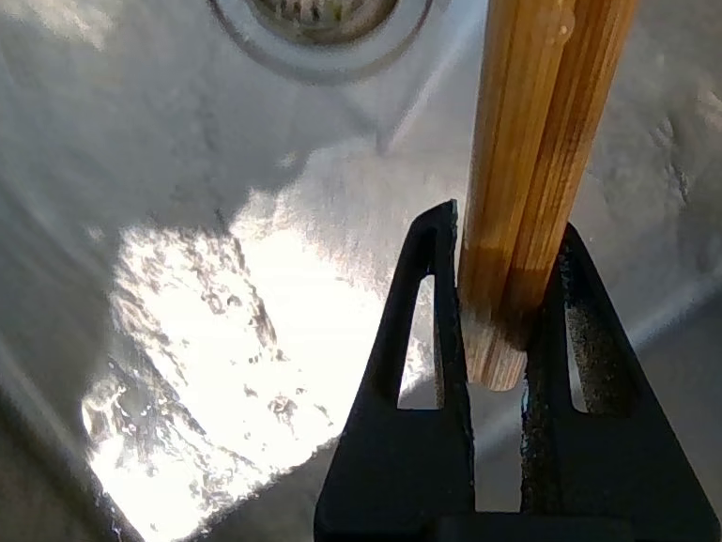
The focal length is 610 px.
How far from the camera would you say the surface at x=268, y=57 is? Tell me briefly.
About 29.9 centimeters.
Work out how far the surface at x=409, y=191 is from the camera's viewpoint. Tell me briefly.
About 31.8 centimeters.
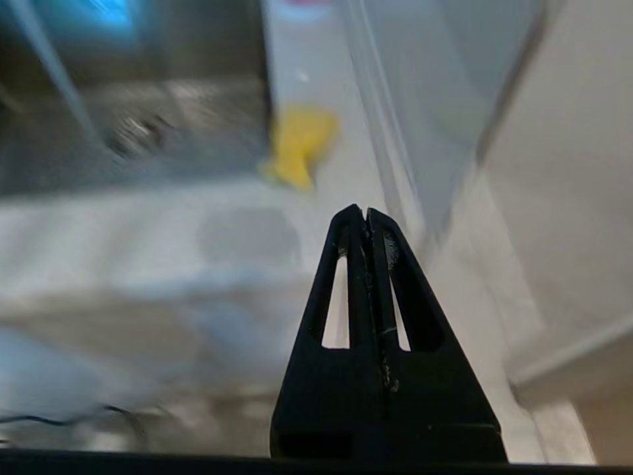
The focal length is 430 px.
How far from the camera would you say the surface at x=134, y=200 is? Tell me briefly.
About 43.9 centimeters.
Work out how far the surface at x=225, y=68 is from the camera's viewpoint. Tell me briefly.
About 75.2 centimeters.
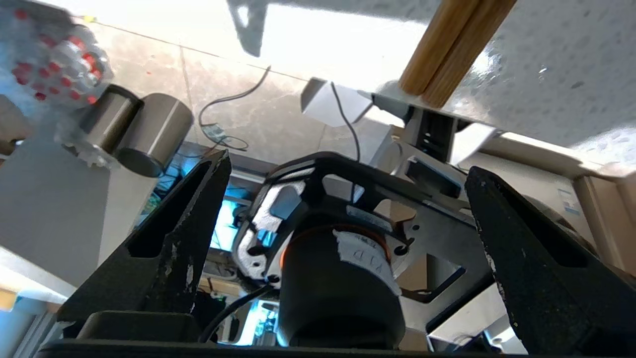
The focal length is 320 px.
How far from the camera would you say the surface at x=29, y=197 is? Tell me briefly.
About 95.1 centimeters.
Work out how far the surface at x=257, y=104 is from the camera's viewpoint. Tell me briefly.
About 115.2 centimeters.
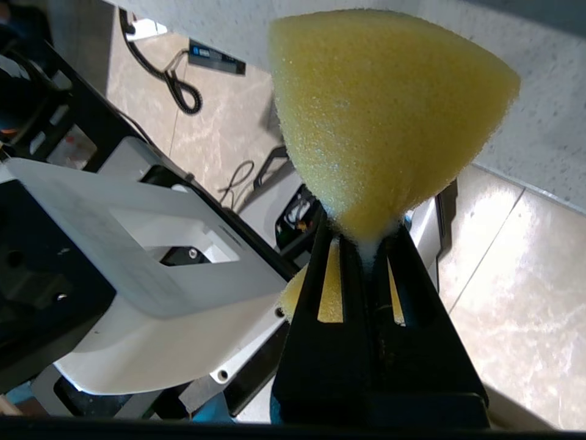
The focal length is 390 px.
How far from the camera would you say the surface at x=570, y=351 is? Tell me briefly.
About 110.5 centimeters.
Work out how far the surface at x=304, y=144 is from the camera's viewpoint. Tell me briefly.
About 10.1 centimeters.
